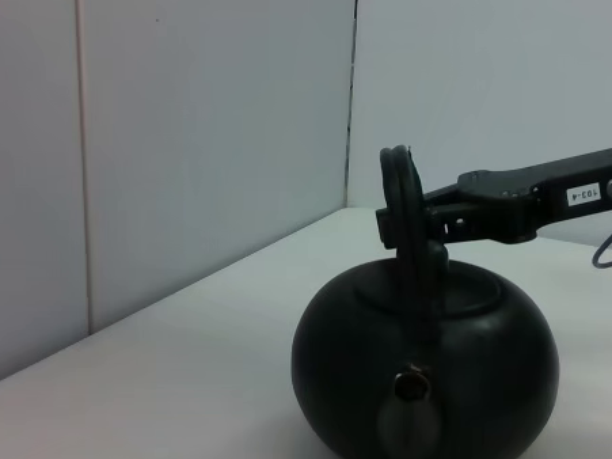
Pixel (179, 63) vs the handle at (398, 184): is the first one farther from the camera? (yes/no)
yes
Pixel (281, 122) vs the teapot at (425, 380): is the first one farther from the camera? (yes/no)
yes
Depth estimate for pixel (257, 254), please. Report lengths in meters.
I'd say 0.748 m.
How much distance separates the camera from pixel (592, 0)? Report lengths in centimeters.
I'd say 75.5 cm.
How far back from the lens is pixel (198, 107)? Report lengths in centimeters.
I'd say 64.2 cm.
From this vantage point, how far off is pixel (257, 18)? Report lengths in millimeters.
I'd estimate 691 mm.
